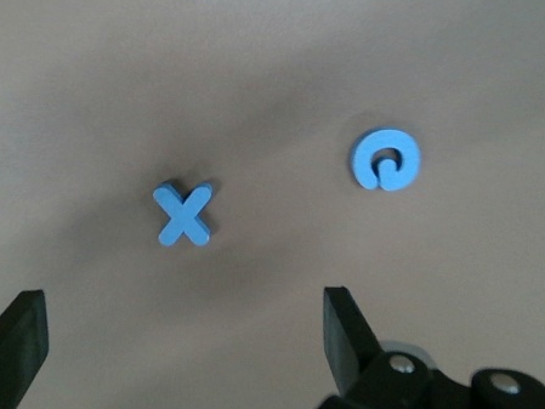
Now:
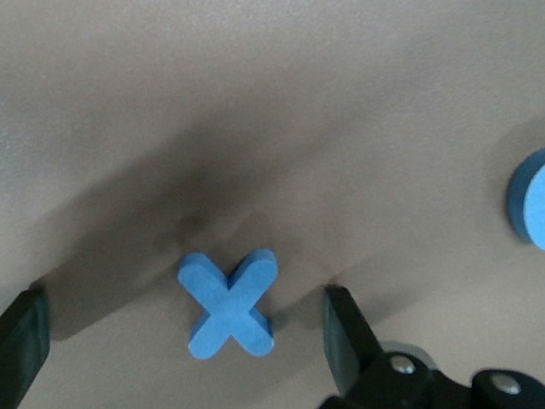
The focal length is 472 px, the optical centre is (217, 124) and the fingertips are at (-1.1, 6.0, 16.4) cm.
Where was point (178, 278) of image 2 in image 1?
[153, 195]
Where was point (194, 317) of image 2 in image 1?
[163, 221]
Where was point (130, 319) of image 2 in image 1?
[124, 220]
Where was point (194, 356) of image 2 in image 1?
[162, 244]
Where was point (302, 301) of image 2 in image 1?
[227, 214]
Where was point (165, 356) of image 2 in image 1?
[144, 244]
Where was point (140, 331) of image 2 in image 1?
[129, 227]
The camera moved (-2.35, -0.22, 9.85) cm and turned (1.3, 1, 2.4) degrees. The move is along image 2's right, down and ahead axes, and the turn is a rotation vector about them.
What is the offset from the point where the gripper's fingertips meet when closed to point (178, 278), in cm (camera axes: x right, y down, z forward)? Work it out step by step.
Match in image 1: (153, 195)
Lens distortion: small
Corrected for the turn = (153, 195) rotated by (-1.3, -1, -2.4) degrees = (148, 209)
Disparity in y = 209 - 278 = -69 px
Pixels from centre = 209 - 124 = 85 px
Depth = (focal length * move down - pixels from centre * move ahead) / disparity = (472 * (-0.22) - 85 * 9.85) / (-69) = (-103.84 - 837.25) / (-69) = -941.09 / (-69) = 13.6 cm
Right of the camera = (x - centre x) * depth / focal length = (178 - 217) * 13.6 / 472 = -1.1 cm
Down from the camera = (y - centre y) * depth / focal length = (278 - 124) * 13.6 / 472 = 4.4 cm
From the fingertips = (right, down, depth) - fingertips = (-1.1, 4.4, 13.6) - (-1.1, 6.0, 16.4) = (0.0, -1.6, -2.8) cm
Between the fingers? no
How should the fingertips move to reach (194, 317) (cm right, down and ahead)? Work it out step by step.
Match in image 1: (163, 221)
Lens distortion: small
Corrected for the turn = (163, 221) rotated by (-1.3, -1, -2.4) degrees = (159, 235)
Disparity in y = 235 - 317 = -82 px
Pixels from centre = 235 - 124 = 111 px
Depth = (focal length * move down - pixels from centre * move ahead) / disparity = (472 * (-0.22) - 111 * 9.85) / (-82) = (-103.84 - 1093.35) / (-82) = -1197.19 / (-82) = 14.6 cm
Right of the camera = (x - centre x) * depth / focal length = (194 - 217) * 14.6 / 472 = -0.7 cm
Down from the camera = (y - centre y) * depth / focal length = (317 - 124) * 14.6 / 472 = 6.0 cm
From the fingertips = (right, down, depth) - fingertips = (-0.7, 6.0, 14.6) - (-1.1, 6.0, 16.4) = (0.4, 0.0, -1.8) cm
Between the fingers? yes
